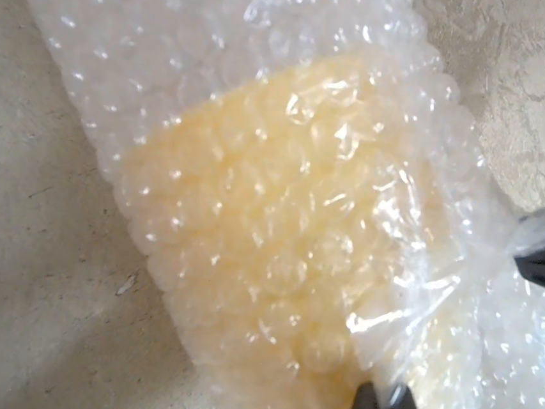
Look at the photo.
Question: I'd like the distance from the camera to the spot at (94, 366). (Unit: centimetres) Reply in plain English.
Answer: The range from the camera to the spot at (94, 366) is 15.7 centimetres.

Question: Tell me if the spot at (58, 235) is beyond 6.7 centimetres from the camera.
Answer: Yep.

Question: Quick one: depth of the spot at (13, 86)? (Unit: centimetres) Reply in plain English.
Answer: The spot at (13, 86) has a depth from the camera of 16.3 centimetres.

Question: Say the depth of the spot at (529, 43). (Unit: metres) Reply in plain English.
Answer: The estimated depth of the spot at (529, 43) from the camera is 0.236 metres.

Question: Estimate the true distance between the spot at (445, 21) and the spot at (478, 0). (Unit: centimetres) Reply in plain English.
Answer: A string stretched from the spot at (445, 21) to the spot at (478, 0) would measure 3.4 centimetres.

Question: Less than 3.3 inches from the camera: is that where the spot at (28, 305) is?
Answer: Nope.

